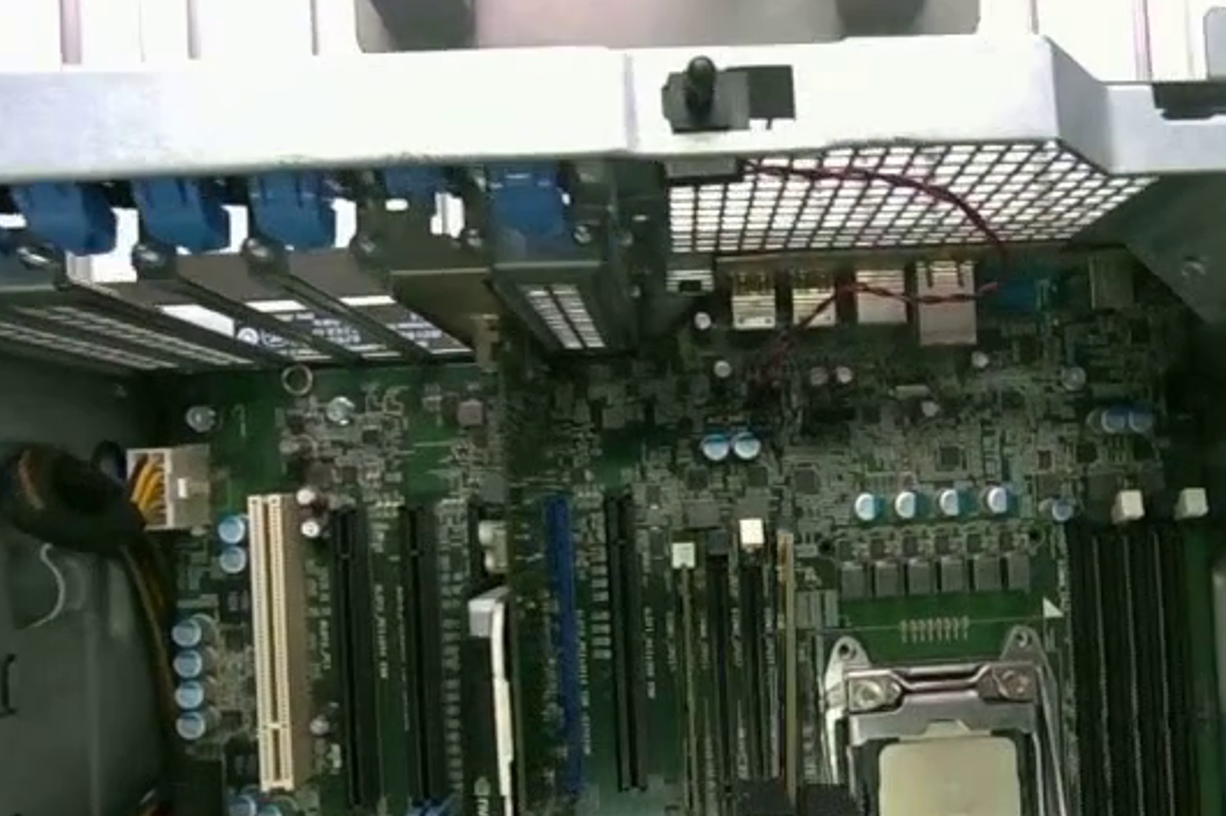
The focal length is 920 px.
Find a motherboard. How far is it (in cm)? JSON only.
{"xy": [519, 599], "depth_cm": 21.5}
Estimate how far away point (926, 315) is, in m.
0.260
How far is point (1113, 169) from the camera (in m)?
0.155
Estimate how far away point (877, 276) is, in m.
0.261
